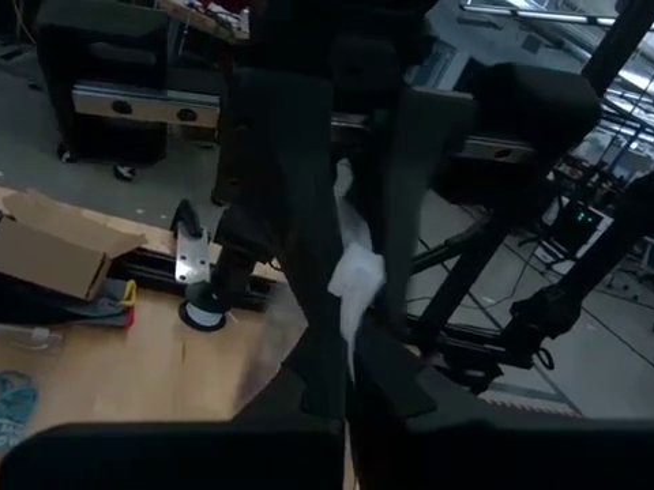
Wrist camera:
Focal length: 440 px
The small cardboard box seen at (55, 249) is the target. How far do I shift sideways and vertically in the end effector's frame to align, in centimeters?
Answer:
left by 25.5 centimeters / down by 9.3 centimeters
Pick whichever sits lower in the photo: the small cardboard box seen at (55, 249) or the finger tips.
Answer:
the finger tips
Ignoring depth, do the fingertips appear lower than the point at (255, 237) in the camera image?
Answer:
yes
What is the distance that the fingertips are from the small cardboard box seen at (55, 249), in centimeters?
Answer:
41.2 centimeters
